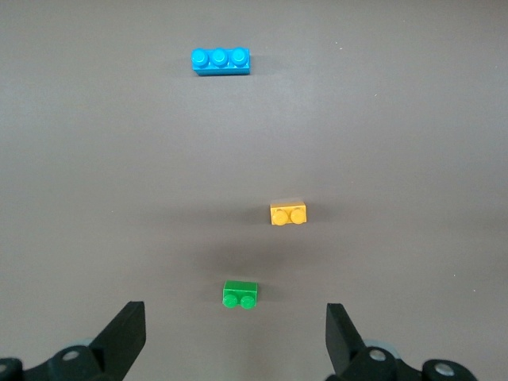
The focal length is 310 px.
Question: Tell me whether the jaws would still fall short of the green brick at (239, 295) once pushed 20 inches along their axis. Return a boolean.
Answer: False

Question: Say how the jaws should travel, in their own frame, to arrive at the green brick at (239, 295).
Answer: Left: 0.9 inches, down: 6.3 inches, forward: 15.4 inches

